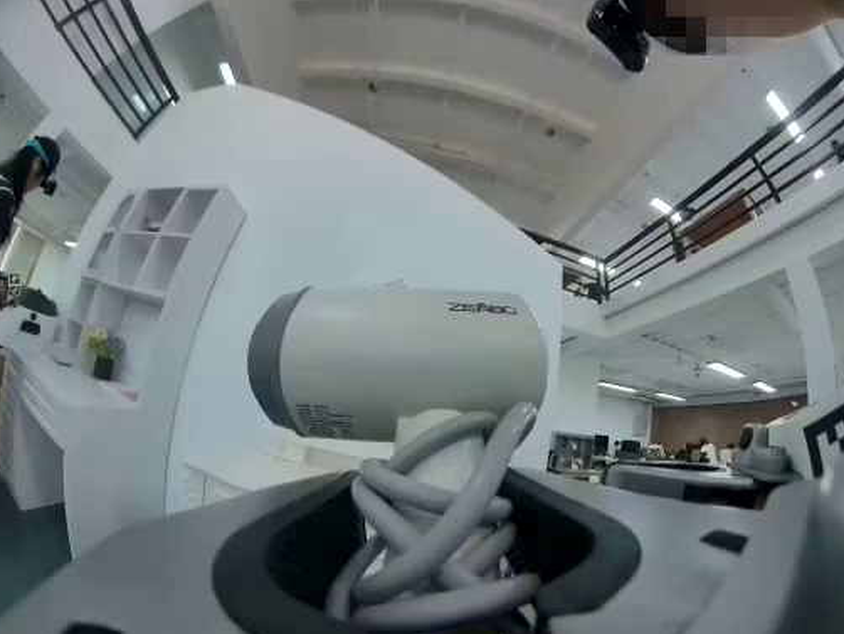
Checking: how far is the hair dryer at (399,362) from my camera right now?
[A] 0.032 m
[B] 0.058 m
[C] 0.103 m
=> [C] 0.103 m
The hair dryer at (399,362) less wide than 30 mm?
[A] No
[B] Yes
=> [A] No
